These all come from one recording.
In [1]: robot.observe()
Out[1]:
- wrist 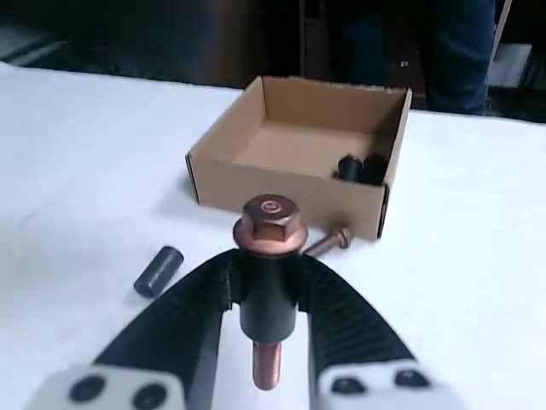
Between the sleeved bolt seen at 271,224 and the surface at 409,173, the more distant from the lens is the surface at 409,173.
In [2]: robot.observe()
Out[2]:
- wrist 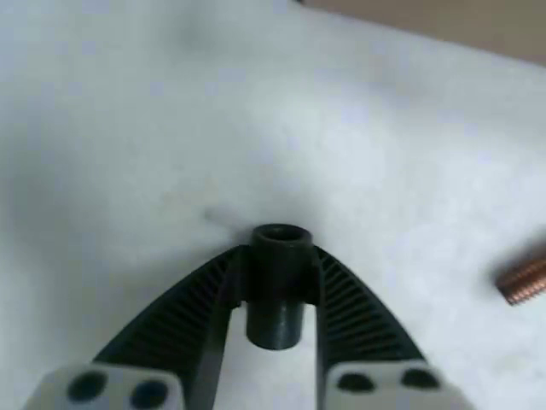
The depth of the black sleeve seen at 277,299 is 116 mm.
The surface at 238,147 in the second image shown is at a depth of 113 mm.
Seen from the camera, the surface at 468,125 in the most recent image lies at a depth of 105 mm.
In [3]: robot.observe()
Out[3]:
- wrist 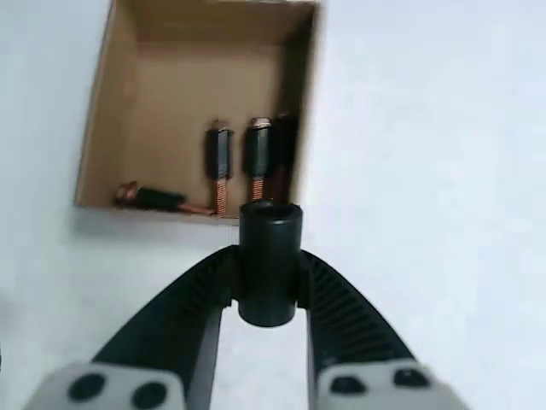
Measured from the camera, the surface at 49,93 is 330 mm away.
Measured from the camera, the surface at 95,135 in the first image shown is 418 mm away.
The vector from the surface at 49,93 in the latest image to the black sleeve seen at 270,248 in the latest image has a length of 315 mm.
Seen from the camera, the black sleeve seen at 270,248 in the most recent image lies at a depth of 108 mm.
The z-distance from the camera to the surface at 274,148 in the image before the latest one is 112 mm.
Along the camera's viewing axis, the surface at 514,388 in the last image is 267 mm out.
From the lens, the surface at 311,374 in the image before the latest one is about 135 mm away.
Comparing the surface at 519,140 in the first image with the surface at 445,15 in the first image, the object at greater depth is the surface at 445,15 in the first image.
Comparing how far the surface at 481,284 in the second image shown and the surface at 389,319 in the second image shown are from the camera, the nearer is the surface at 389,319 in the second image shown.
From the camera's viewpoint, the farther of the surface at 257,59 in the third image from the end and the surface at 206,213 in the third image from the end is the surface at 257,59 in the third image from the end.
